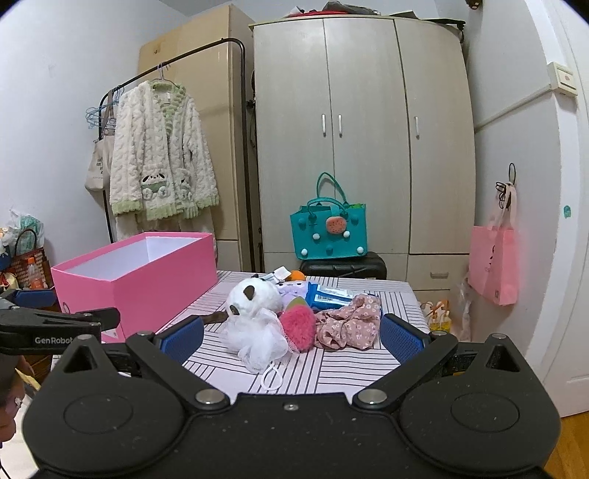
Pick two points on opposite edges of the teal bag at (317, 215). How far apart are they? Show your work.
True span: about 29.5 cm
Edges: (290, 217), (365, 213)
Span in the image = sqrt((365 - 290)^2 + (217 - 213)^2) = 75 px
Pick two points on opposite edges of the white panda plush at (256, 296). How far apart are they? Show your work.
True span: about 8.0 cm
Edges: (225, 302), (279, 292)
Span in the image = sqrt((279 - 225)^2 + (302 - 292)^2) = 55 px
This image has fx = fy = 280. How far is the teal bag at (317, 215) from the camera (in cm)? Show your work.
Distance = focal length * true span / span in the image = 280 * 29.5 / 75 = 110.1 cm
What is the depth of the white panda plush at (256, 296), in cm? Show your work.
Distance = focal length * true span / span in the image = 280 * 8.0 / 55 = 40.7 cm
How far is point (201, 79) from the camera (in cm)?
125.2
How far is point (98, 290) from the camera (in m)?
0.307
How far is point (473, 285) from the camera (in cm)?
94.8
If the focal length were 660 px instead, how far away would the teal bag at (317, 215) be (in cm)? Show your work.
Distance = focal length * true span / span in the image = 660 * 29.5 / 75 = 259.6 cm
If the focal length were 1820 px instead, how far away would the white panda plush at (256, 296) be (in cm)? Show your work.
Distance = focal length * true span / span in the image = 1820 * 8.0 / 55 = 264.7 cm
